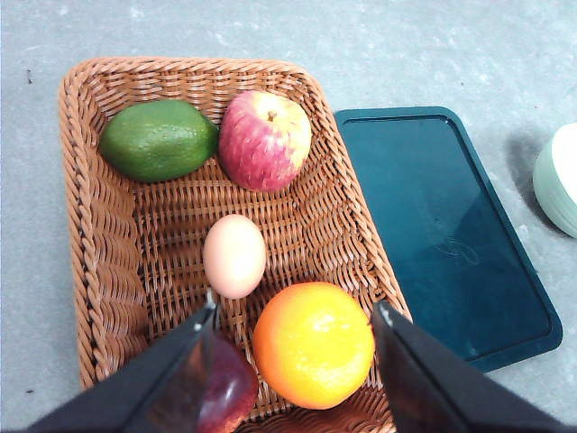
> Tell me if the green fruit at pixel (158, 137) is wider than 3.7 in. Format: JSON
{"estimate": false}
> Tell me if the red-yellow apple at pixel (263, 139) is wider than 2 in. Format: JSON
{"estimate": true}
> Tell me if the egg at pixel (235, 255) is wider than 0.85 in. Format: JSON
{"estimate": true}
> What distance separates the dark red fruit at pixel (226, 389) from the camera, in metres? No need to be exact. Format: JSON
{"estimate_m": 0.22}
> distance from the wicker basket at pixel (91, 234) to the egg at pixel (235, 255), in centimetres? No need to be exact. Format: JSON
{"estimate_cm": 9}
